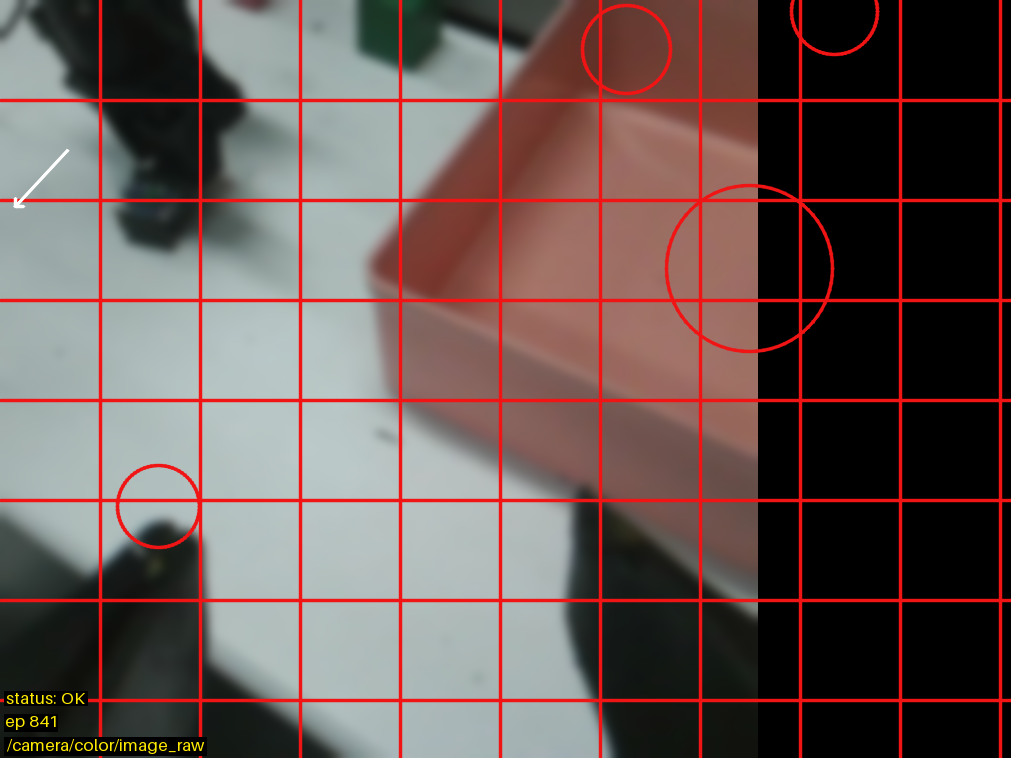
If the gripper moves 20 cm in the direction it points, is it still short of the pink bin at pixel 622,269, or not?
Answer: yes
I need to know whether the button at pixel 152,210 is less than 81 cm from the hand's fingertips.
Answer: yes
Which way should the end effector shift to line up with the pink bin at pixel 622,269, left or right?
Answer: right
